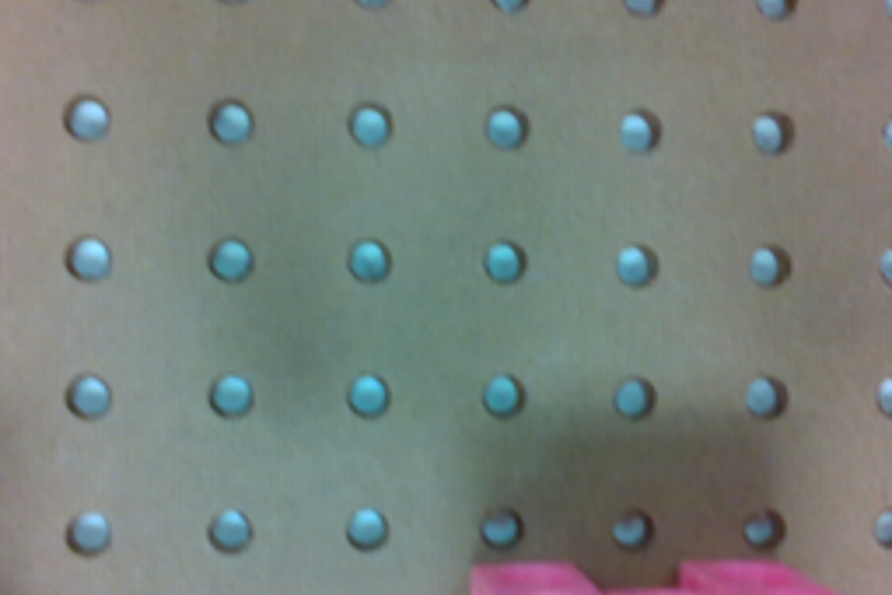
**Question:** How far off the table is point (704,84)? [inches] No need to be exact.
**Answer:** About 0 in

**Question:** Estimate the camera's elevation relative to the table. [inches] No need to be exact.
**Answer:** About 8 in

